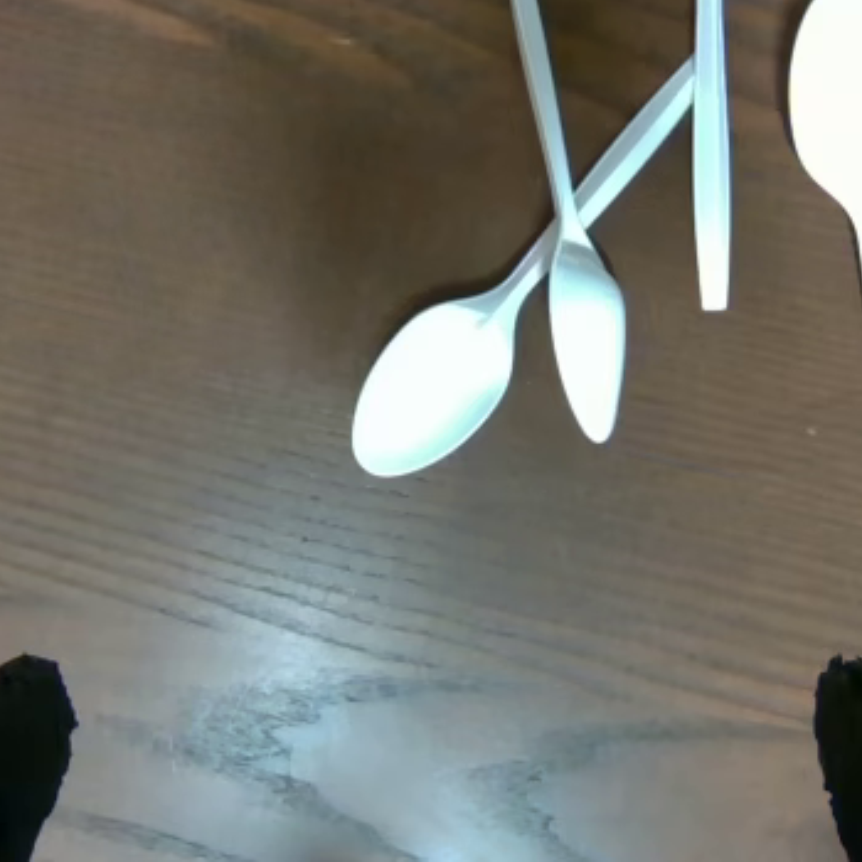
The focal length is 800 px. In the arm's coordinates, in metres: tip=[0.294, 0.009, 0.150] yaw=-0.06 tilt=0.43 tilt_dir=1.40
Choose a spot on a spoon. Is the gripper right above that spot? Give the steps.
Spoon: pixel (848, 65)
Where the gripper would land: (407, 509)
Offset right in the image ≈ 0.133 m
Offset up in the image ≈ 0.138 m
Image right, in the arm's axes = (cos(yaw), sin(yaw)) = (cos(-0.06), sin(-0.06)) = (0.998, -0.060)
Image up, in the arm's axes = (-sin(yaw), cos(yaw)) = (0.060, 0.998)
Move = offset right × image right + offset up × image up = 0.133 × (0.998, -0.060) + 0.138 × (0.060, 0.998) = (0.141, 0.130) m
Target = tip + move = (0.294, 0.009) + (0.141, 0.130) = (0.435, 0.139) m
Length of the move = √(0.141² + 0.130²) = 0.192 m
Lined up (within 0.02 m)? 0.192 ≥ 0.02, so no
